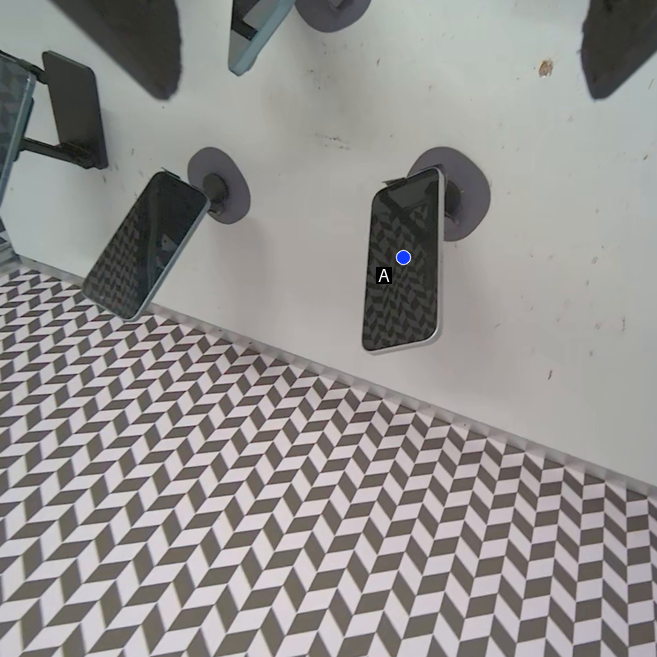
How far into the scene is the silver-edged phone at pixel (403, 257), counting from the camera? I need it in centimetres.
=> 37.6 cm.
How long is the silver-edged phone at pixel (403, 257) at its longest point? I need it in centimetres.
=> 14.8 cm.
